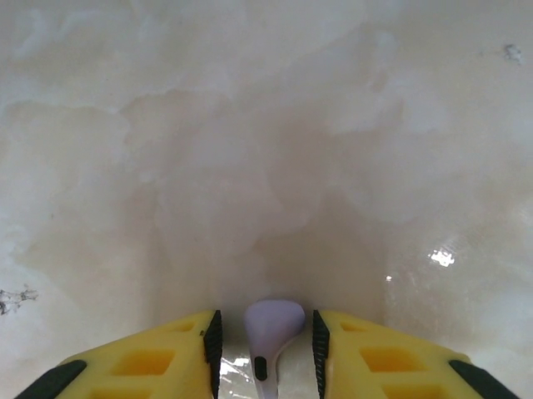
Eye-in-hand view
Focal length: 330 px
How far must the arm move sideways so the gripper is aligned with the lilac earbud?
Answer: Right: 0.1 centimetres.
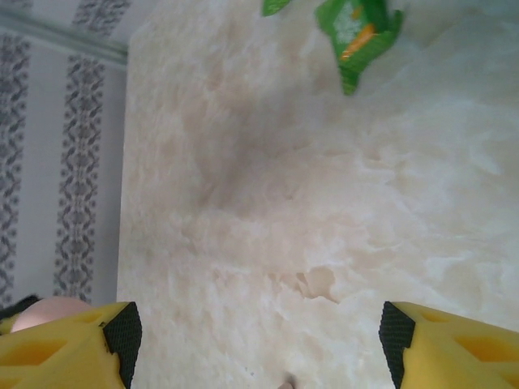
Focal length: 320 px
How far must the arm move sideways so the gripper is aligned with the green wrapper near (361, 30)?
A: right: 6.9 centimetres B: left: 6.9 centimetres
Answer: A: right: 6.9 centimetres
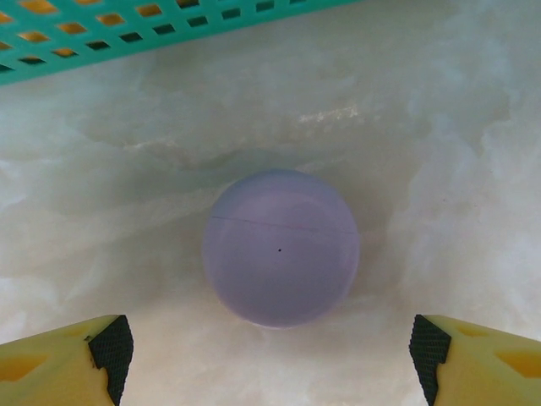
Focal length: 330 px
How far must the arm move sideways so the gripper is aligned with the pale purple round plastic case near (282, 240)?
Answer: Right: 0.3 centimetres.
